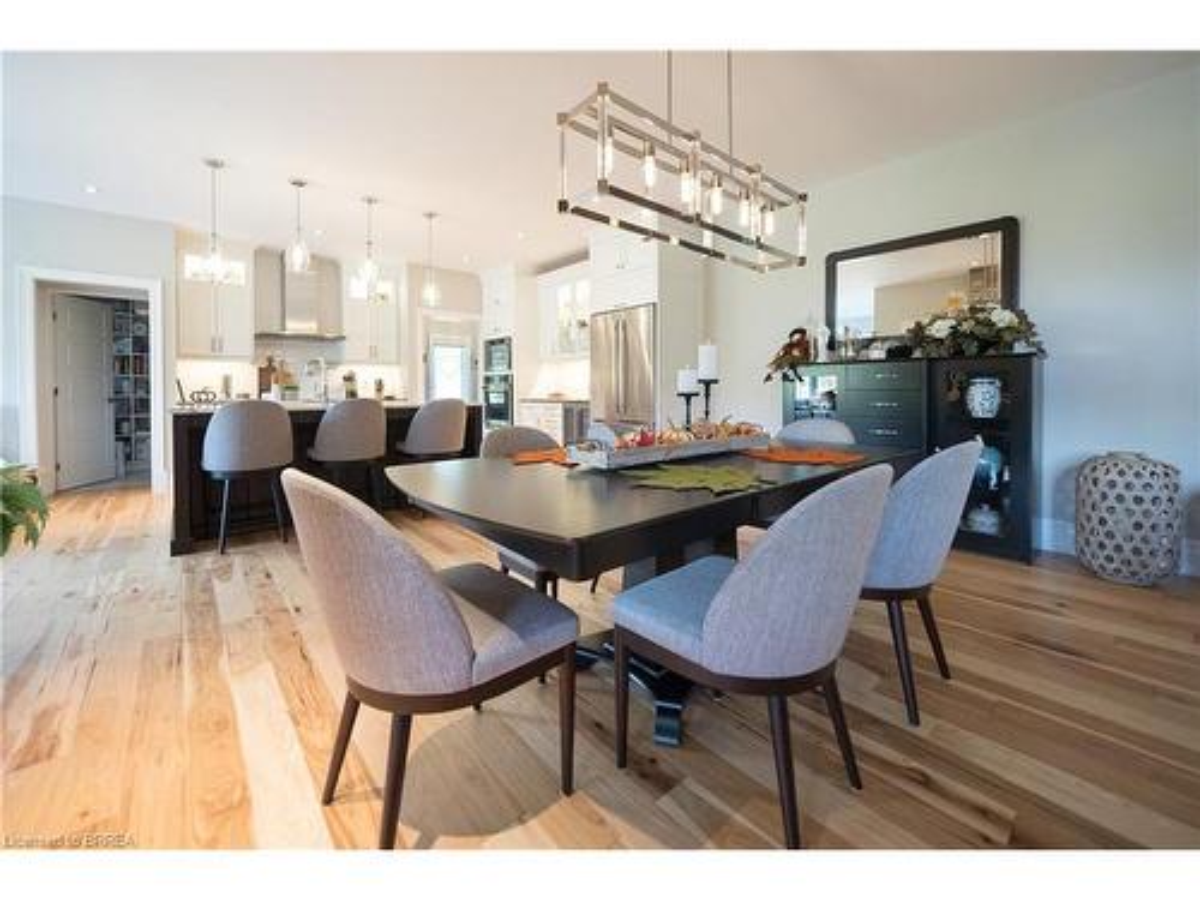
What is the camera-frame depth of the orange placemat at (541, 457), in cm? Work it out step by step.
Opposite edges: (509, 458), (570, 459)
True span across the line of sight: about 22.3 cm
Apparent span = sqrt((570 - 509)^2 + (459 - 458)^2) = 61 px
Focal length: about 540 px
Distance = focal length * true span / apparent span = 540 * 22.3 / 61 = 197.4 cm
